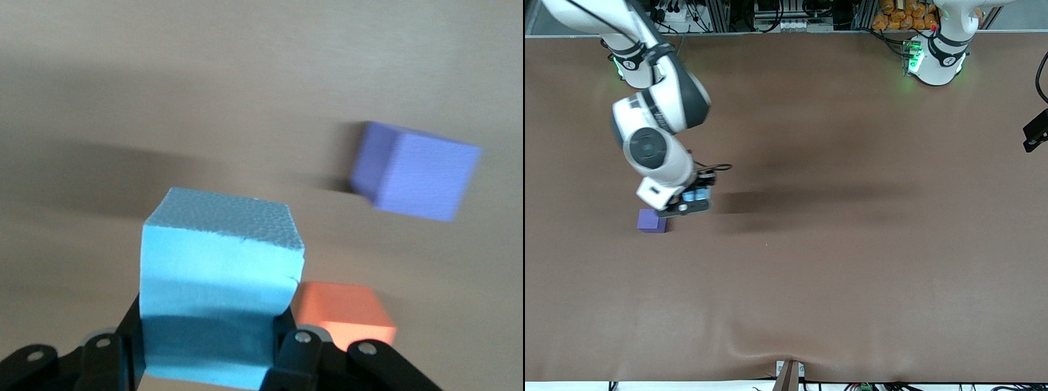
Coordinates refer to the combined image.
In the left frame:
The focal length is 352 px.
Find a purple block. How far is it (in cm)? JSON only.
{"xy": [415, 171], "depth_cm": 25.1}
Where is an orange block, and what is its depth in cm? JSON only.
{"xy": [346, 315], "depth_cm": 31.0}
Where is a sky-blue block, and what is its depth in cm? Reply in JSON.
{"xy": [220, 273], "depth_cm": 12.1}
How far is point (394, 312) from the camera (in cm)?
36.4
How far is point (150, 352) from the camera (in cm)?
13.2
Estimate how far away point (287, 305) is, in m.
0.123
